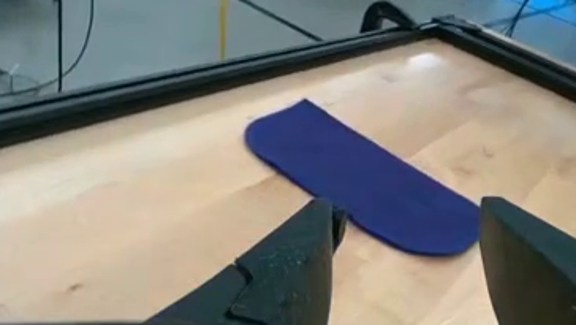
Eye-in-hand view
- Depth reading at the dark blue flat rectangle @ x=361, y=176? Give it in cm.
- 38 cm
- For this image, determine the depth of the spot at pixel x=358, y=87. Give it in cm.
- 52 cm
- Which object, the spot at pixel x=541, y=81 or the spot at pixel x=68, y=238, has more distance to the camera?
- the spot at pixel x=541, y=81
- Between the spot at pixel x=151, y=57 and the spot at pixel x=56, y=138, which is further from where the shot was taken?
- the spot at pixel x=151, y=57
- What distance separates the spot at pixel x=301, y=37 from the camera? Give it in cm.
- 303 cm
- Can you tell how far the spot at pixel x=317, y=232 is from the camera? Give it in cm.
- 9 cm
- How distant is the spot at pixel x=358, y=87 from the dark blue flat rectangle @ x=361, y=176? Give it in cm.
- 16 cm
